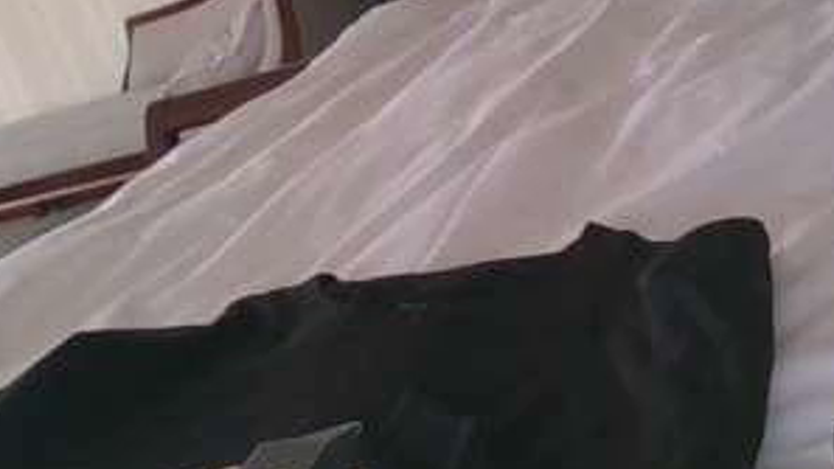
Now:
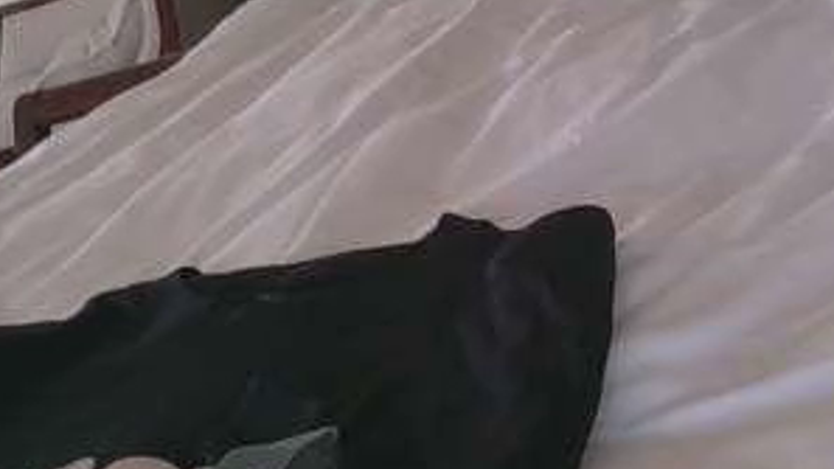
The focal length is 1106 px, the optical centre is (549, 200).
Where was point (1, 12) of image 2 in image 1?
[132, 22]
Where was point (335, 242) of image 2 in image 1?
[474, 251]
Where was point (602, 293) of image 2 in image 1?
[761, 309]
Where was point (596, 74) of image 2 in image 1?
[735, 81]
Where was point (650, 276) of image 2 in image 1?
[810, 292]
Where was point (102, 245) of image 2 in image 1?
[239, 250]
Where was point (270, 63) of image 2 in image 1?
[397, 70]
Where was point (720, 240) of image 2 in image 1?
out of view
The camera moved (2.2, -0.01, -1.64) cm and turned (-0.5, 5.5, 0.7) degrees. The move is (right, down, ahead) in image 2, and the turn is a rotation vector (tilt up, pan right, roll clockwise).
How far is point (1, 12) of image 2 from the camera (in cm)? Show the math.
In image 1: (132, 22)
Lens distortion: small
With the camera's turn undone = (132, 22) rotated by (0.5, -5.5, -0.7) degrees = (3, 10)
Shift in x = 3 - 1 = 2 px, too small to triangulate
Estimated depth ≈ 387.8 cm
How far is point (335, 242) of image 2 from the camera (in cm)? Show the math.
In image 1: (474, 251)
Lens distortion: small
With the camera's turn undone = (474, 251) rotated by (0.5, -5.5, -0.7) degrees = (367, 243)
Shift in x = 367 - 335 = 32 px
Pixels from centre = 367 - 549 = -182 px
Depth = (focal length · move right - pixels from centre · move ahead) / shift = (1106 · 2.2 - (-182) · (-1.64)) / 32 = (2433.2 - 298.48) / 32 = 2134.72 / 32 = 66.7 cm
